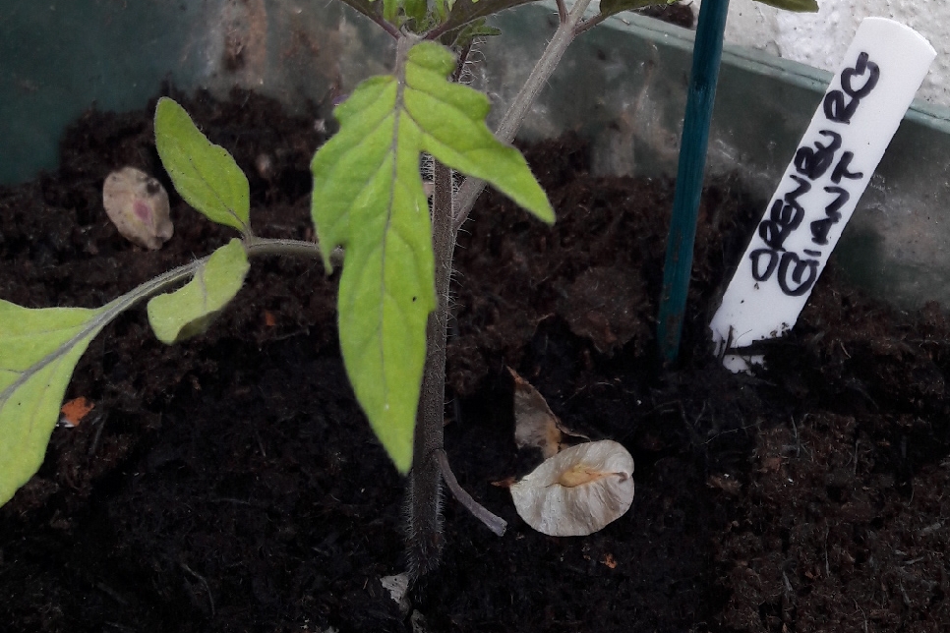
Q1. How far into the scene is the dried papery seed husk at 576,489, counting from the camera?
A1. approximately 0.239 meters

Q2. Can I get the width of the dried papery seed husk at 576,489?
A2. approximately 0.014 meters

